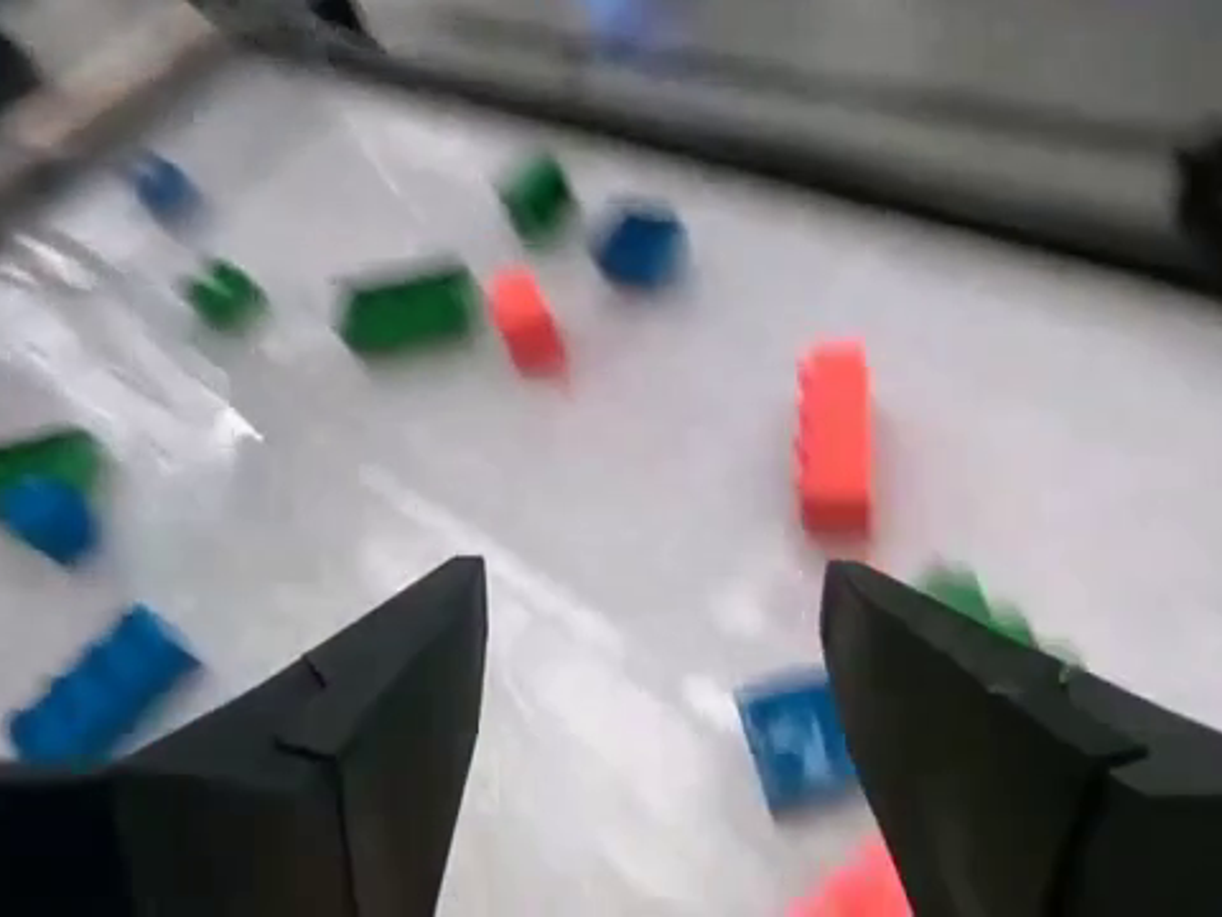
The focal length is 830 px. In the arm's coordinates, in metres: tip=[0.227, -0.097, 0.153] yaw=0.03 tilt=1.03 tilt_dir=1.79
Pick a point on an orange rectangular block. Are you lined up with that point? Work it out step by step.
Orange rectangular block: at (836, 436)
Spot straight below the gripper: (791, 855)
Gap right in the image: about 0.036 m
Gap up in the image: about 0.124 m
Image right, in the arm's axes = (cos(yaw), sin(yaw)) = (cos(0.03), sin(0.03)) = (1.000, 0.030)
Image up, in the arm's axes = (-sin(yaw), cos(yaw)) = (-0.030, 1.000)
Move = gap right * image right + gap up * image up = 0.036 * (1.000, 0.030) + 0.124 * (-0.030, 1.000) = (0.032, 0.125) m
Target = tip + move = (0.227, -0.097) + (0.032, 0.125) = (0.259, 0.028) m
Length of the move = sqrt(0.032^2 + 0.125^2) = 0.129 m
Lined up (within 0.02 m)? 0.129 >= 0.02, so no
